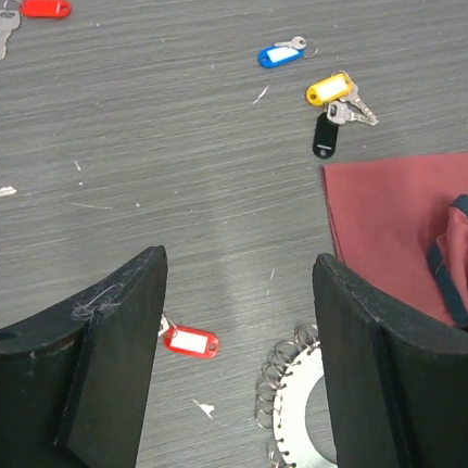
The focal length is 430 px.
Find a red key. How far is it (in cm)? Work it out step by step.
Location: (35, 7)
Endpoints: (21, 6), (72, 9)
Span in the image = √((72 - 21)² + (9 - 6)²) = 51 px
True span ≈ 4.9 cm
Depth = focal length · true span / span in the image = 430 · 4.9 / 51 = 41.3 cm
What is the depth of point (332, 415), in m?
0.118
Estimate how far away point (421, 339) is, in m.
0.073
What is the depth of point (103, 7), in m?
0.423
